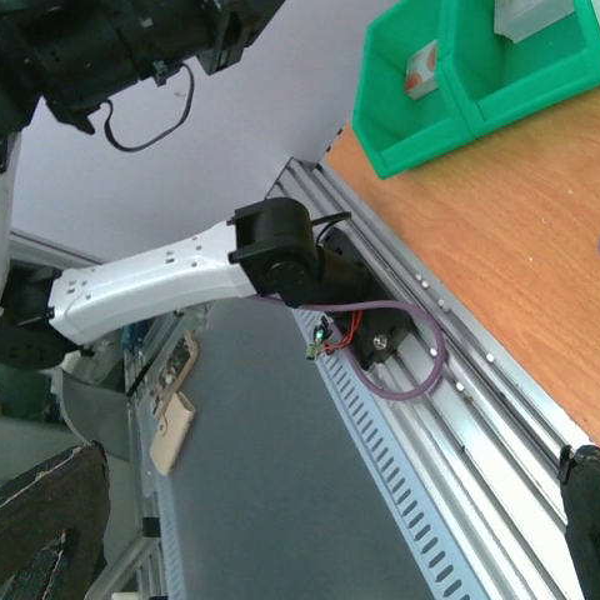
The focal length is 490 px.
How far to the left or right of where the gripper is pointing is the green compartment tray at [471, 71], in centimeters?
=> Right 12.5 cm
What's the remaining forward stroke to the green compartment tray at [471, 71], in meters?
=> ~0.421 m
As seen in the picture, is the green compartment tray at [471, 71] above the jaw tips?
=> Yes
